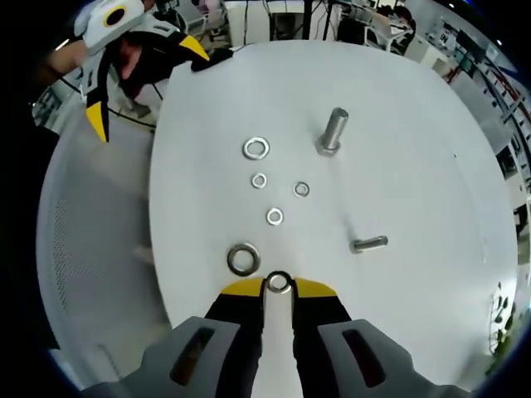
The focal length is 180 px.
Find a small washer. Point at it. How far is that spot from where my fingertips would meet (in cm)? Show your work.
Where the fingertips would meet: at (277, 283), depth ~ 12.5 cm
Small washer: at (255, 157), depth ~ 21.2 cm
Ahead = object depth - fingertip depth = 21.2 - 12.5 = 8.7 cm
Right of the fingertips ~ -2.5 cm
Down from the fingertips ~ -11.8 cm
Distance = sqrt(ahead**2 + right**2 + down**2) = sqrt(8.7**2 + (-2.5)**2 + (-11.8)**2) = 14.9 cm
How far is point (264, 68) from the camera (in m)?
0.284
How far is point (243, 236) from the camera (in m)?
0.183
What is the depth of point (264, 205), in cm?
19.3
